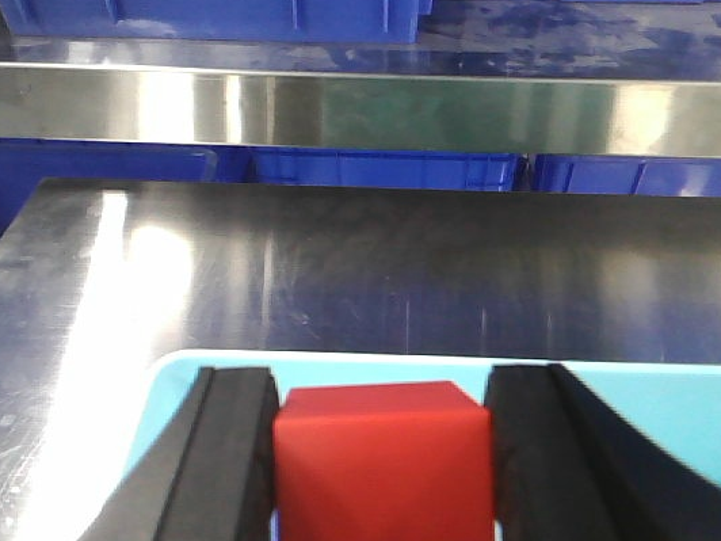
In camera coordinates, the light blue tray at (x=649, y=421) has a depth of 29.0 centimeters.
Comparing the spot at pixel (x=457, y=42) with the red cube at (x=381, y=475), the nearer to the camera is the red cube at (x=381, y=475).
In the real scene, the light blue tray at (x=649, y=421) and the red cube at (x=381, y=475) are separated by 22.9 centimeters, point to point.
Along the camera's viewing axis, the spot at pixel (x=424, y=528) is 10.0 centimeters out.
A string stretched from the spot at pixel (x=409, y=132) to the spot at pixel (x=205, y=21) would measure 18.0 centimeters.
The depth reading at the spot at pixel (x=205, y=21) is 50.0 centimeters.
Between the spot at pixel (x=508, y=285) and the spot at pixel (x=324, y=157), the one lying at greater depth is the spot at pixel (x=324, y=157).
